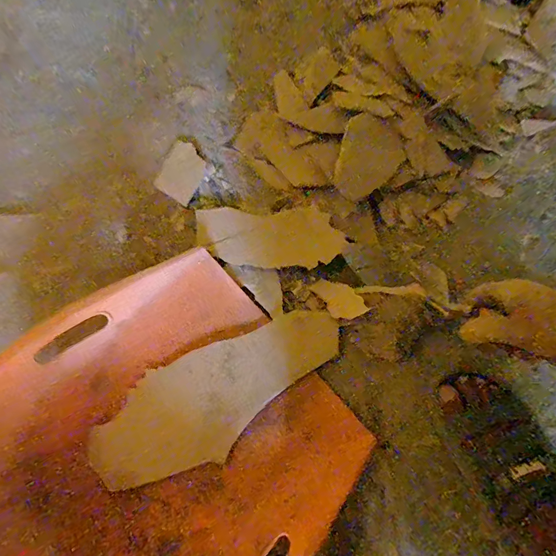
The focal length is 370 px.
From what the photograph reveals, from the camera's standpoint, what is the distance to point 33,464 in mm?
405

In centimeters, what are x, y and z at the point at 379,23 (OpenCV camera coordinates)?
(16.0, -39.9, 58.3)

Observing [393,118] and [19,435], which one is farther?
[393,118]

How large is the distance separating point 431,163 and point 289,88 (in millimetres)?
247

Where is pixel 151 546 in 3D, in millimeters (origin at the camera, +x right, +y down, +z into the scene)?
(-147, 313, 433)

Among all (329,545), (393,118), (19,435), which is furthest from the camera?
(393,118)

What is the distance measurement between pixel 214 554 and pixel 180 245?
1.309 ft

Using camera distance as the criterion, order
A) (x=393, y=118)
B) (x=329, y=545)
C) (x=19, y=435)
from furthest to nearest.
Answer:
(x=393, y=118) > (x=329, y=545) > (x=19, y=435)

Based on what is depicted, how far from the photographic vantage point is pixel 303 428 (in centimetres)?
50.1

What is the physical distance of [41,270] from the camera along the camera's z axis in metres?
0.52

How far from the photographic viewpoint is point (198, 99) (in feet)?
1.93

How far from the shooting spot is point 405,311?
490mm

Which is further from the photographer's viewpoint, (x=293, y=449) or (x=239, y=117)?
(x=239, y=117)

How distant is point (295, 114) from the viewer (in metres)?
0.57

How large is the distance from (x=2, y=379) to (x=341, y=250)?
0.44 m

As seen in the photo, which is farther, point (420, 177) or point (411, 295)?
point (420, 177)

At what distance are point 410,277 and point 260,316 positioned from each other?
0.689 ft

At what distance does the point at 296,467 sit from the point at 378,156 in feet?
1.47

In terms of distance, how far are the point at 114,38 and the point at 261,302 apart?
1.615 feet

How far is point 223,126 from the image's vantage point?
0.58 m

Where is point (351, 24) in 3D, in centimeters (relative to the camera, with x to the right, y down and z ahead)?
(11.7, -40.1, 58.9)

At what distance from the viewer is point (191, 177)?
1.842ft

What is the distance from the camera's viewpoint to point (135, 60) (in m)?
0.60
